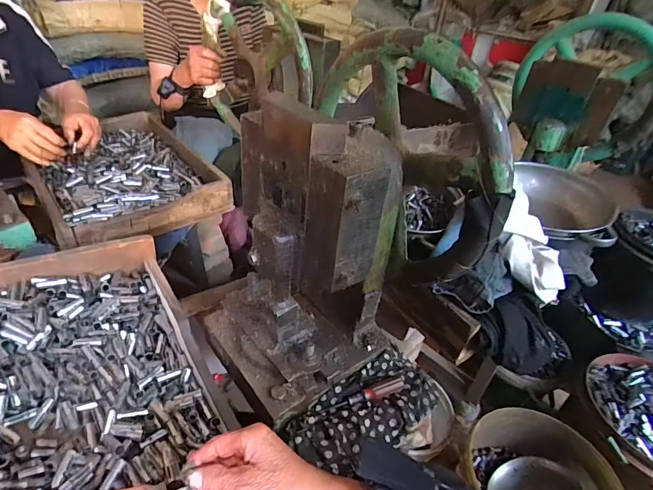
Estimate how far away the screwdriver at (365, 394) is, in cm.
55.7
